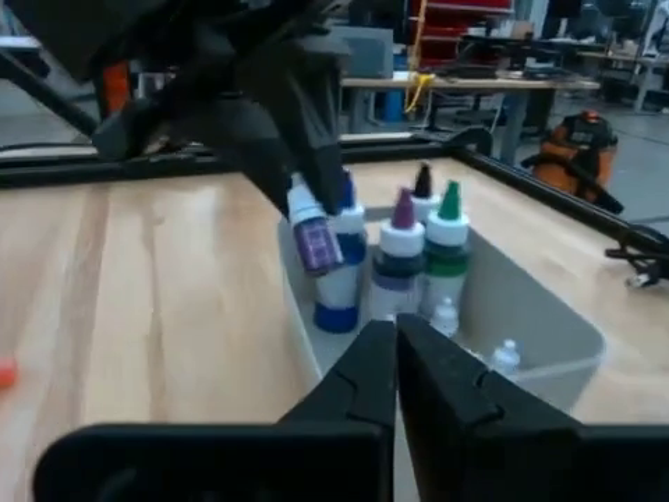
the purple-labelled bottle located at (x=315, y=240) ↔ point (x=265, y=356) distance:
14.2cm
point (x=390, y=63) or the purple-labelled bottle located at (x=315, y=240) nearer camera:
the purple-labelled bottle located at (x=315, y=240)
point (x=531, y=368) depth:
25.3cm
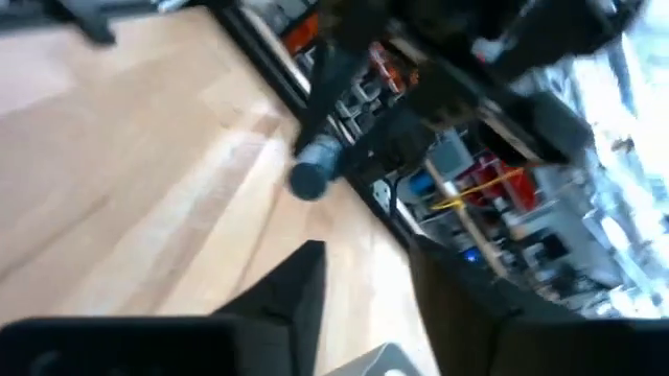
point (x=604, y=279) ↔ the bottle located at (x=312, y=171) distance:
491.9cm
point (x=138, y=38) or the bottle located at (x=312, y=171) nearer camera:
the bottle located at (x=312, y=171)
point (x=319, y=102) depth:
15.3cm
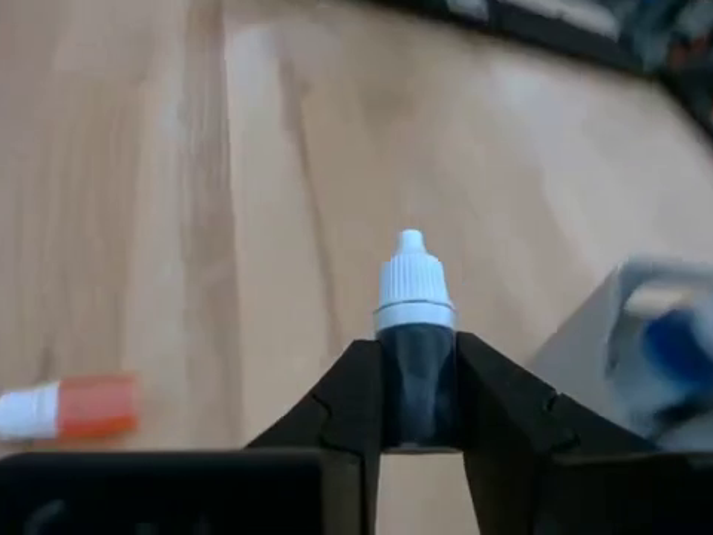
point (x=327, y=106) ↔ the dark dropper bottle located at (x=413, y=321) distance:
26.5cm
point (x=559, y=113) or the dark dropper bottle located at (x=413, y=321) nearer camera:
the dark dropper bottle located at (x=413, y=321)
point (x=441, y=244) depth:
28.7cm
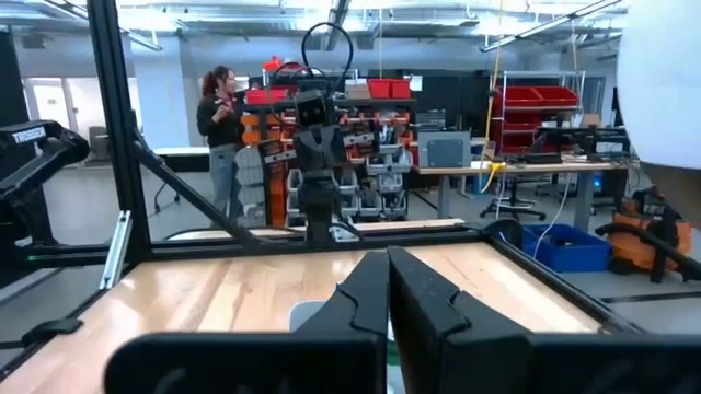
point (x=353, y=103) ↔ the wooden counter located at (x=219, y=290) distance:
176.4cm
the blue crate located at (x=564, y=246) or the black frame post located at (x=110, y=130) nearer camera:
the black frame post
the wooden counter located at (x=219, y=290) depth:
58.2cm
